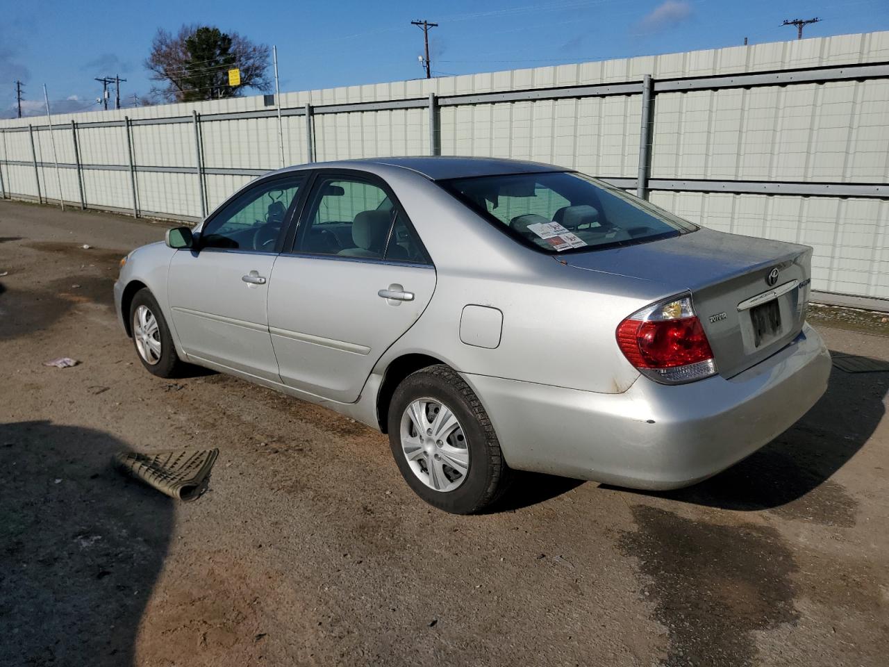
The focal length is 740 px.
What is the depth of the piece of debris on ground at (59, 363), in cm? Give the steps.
Edge pixels: (45, 366), (79, 361)
Physical span ≈ 27.9 cm
Apparent span = √((79 − 45)² + (366 − 361)²) = 34 px
Distance from the camera = focal length × physical span ÷ apparent span = 740 × 27.9 ÷ 34 = 607.2 cm
